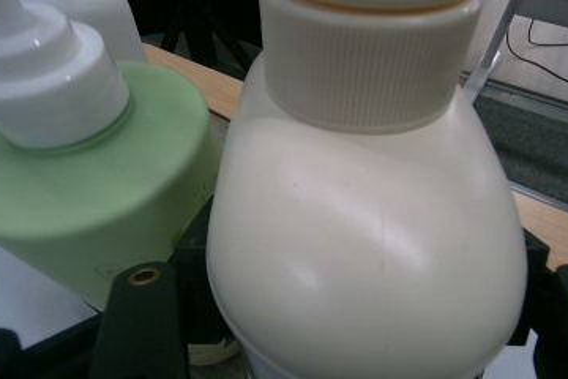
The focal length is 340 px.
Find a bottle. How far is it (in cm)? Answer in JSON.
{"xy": [100, 150], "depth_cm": 9.8}
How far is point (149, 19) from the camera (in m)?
1.43
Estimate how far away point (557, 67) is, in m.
1.51
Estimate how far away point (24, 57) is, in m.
0.08
